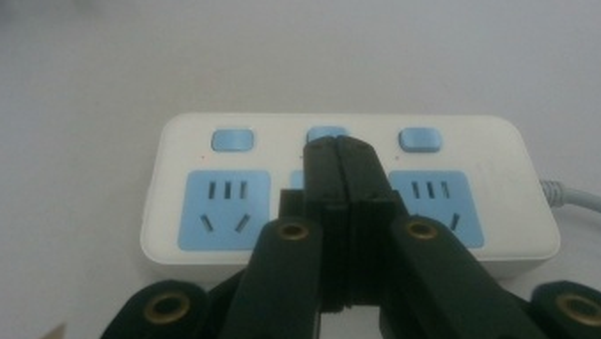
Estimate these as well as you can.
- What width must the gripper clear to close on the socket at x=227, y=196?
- 34 mm.
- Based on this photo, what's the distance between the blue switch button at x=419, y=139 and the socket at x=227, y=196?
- 87 mm.
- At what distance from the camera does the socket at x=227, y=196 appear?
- 156 mm.
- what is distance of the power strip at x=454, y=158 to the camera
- 171 mm.
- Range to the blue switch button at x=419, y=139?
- 173 mm.
